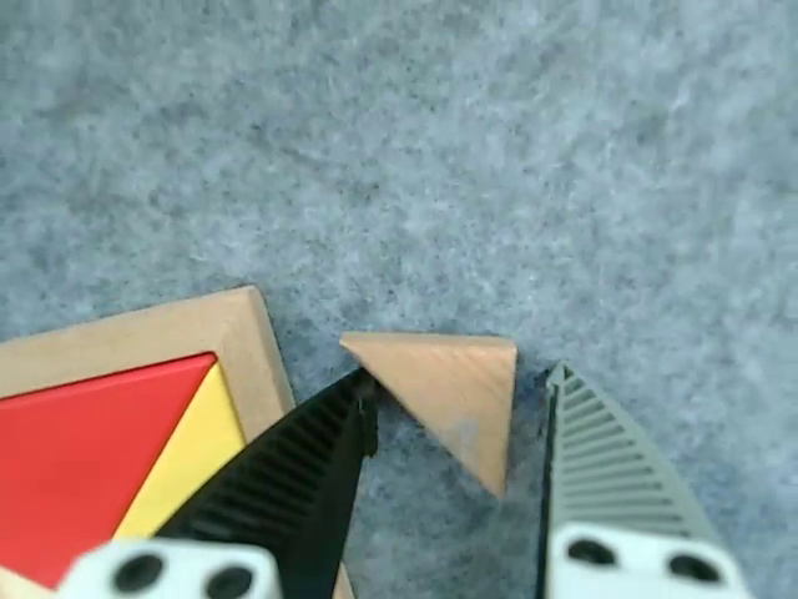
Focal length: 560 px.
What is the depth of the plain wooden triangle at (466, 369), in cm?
11.1
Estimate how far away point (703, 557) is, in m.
0.069
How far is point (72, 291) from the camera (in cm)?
11.7
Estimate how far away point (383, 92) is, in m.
0.106
